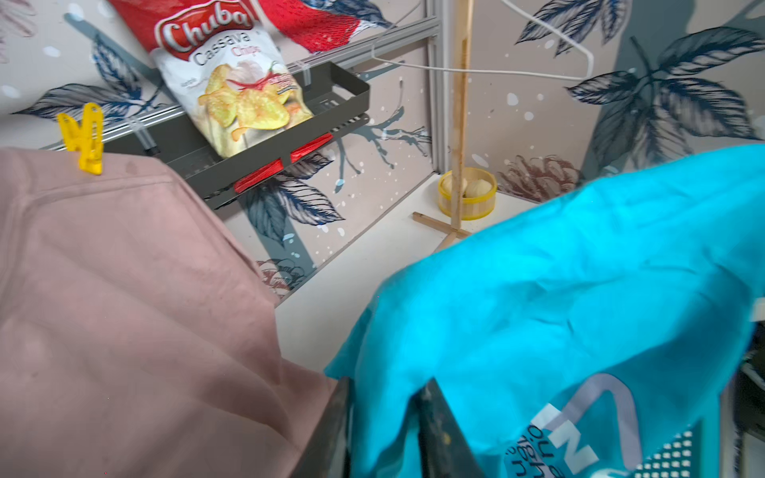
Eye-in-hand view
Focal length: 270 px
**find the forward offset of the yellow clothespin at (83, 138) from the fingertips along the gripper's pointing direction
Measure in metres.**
About 0.157 metres.

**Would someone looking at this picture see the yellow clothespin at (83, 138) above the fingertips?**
Yes.

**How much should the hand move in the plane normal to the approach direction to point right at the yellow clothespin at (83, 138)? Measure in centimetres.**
Left by 23.3 centimetres, up by 5.6 centimetres.

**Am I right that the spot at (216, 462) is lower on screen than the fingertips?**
Yes.

